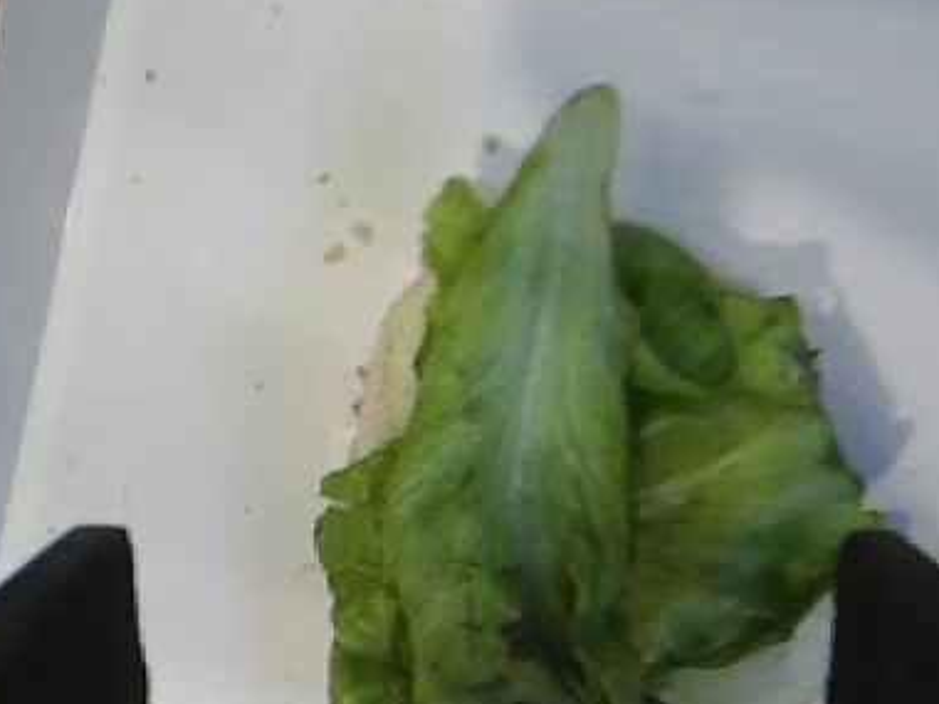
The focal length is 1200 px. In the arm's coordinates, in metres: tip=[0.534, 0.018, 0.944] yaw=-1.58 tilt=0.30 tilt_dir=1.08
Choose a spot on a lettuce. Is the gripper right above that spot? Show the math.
Lettuce: at (581, 477)
Where the gripper would land: (617, 375)
Gap right in the image ≈ -0.005 m
Gap up in the image ≈ -0.017 m
Image right, in the arm's axes = (cos(yaw), sin(yaw)) = (cos(-1.58), sin(-1.58)) = (-0.009, -1.000)
Image up, in the arm's axes = (-sin(yaw), cos(yaw)) = (1.000, -0.009)
Move = gap right * image right + gap up * image up = -0.005 * (-0.009, -1.000) + (-0.017) * (1.000, -0.009) = (-0.017, 0.005) m
Target = tip + move = (0.534, 0.018) + (-0.017, 0.005) = (0.517, 0.023) m
Length of the move = sqrt((-0.017)^2 + 0.005^2) = 0.018 m
Lined up (within 0.02 m)? 0.018 < 0.02, so yes
